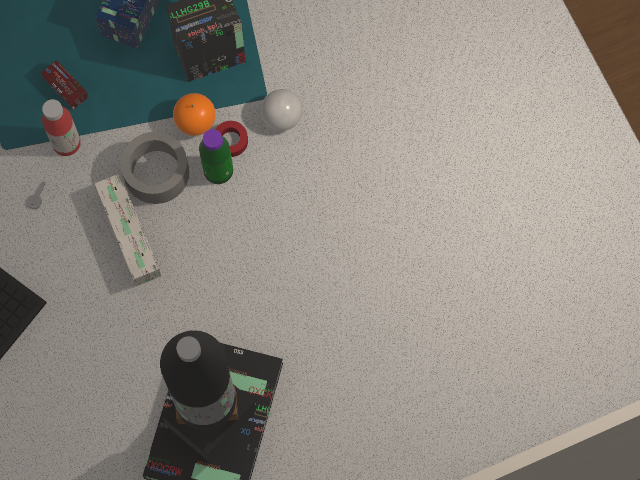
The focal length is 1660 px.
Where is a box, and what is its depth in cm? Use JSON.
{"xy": [127, 229], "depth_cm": 259.7}
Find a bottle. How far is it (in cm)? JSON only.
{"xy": [198, 379], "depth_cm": 216.5}
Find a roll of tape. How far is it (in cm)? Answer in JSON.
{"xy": [239, 131], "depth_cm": 266.8}
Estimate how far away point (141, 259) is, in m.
2.582
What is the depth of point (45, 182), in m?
2.662
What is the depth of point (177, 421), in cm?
243.0
